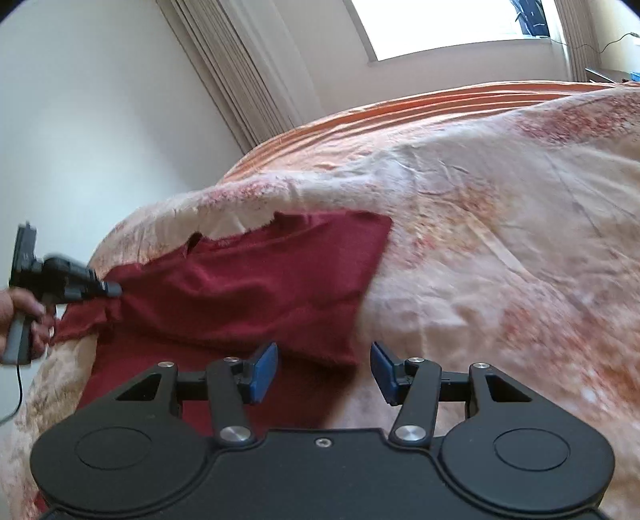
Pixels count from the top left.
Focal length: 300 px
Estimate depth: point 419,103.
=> 868 mm.
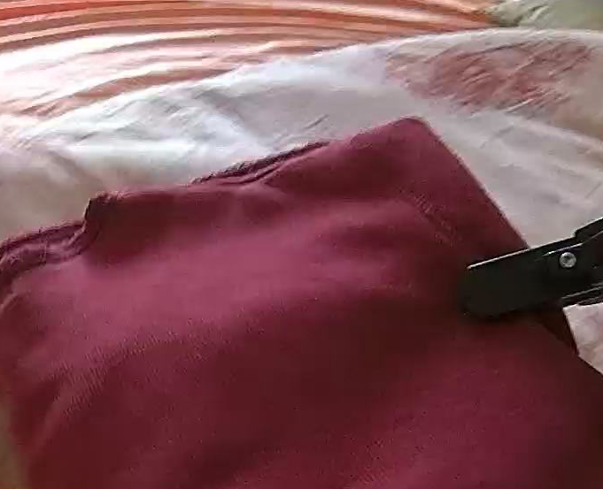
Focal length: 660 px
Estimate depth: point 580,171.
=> 514 mm.
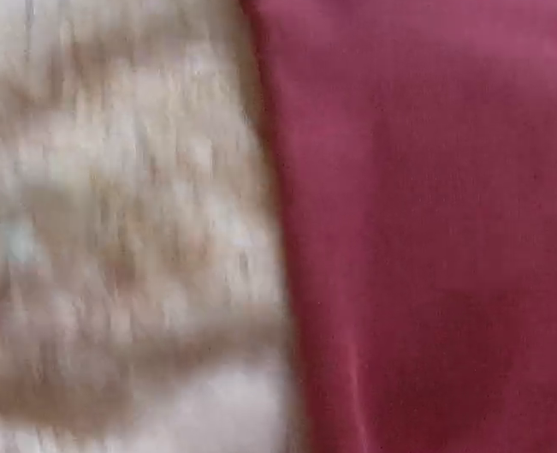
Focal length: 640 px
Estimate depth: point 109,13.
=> 257 mm.
